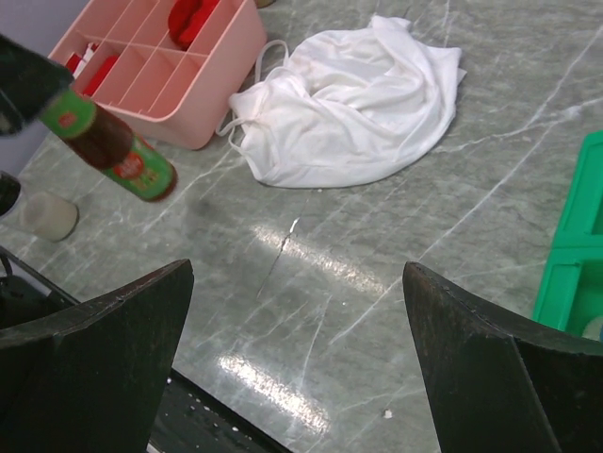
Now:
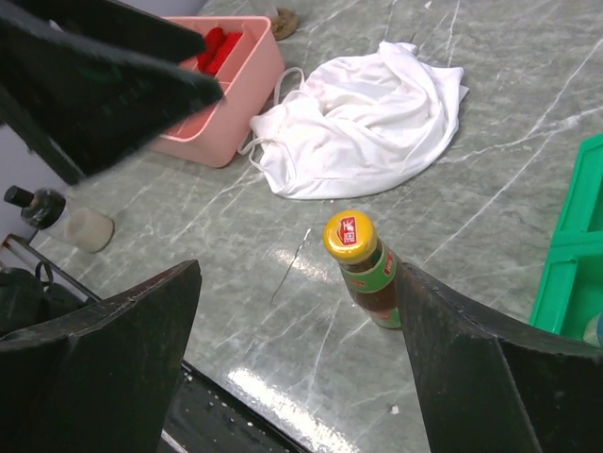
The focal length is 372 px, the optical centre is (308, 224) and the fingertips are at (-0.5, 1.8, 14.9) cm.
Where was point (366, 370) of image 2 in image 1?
[358, 372]
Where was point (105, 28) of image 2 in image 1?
out of view
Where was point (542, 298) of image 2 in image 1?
[544, 300]
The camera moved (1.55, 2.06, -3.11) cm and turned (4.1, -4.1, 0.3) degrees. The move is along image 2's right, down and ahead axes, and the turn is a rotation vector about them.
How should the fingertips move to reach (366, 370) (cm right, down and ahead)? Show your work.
In image 1: (358, 372)
Lens distortion: small
Corrected for the turn = (358, 372) rotated by (-4.1, 4.1, -0.3) degrees = (388, 406)
Shift in y = 406 - 370 = 36 px
Pixels from centre = 406 - 224 = 182 px
Depth = (focal length * move down - pixels from centre * move ahead) / shift = (372 * 2.06 - 182 * (-3.11)) / 36 = (766.32 - (-566.02)) / 36 = 1332.34 / 36 = 37.0 cm
Right of the camera = (x - centre x) * depth / focal length = (366 - 308) * 37.0 / 372 = 5.8 cm
Down from the camera = (y - centre y) * depth / focal length = (370 - 224) * 37.0 / 372 = 14.5 cm
From the fingertips = (right, down, depth) - fingertips = (5.8, 14.5, 37.0) - (-0.5, 1.8, 14.9) = (6.3, 12.7, 22.1) cm
Between the fingers? no
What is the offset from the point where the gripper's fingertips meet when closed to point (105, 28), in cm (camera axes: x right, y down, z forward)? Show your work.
In image 1: out of view, so can't triangulate
Depth: about 23.6 cm
Right of the camera: about -13.1 cm
Down from the camera: about -12.6 cm
From the fingertips = (right, down, depth) - fingertips = (-13.1, -12.6, 23.6) - (-0.5, 1.8, 14.9) = (-12.6, -14.4, 8.7) cm
Between the fingers? no
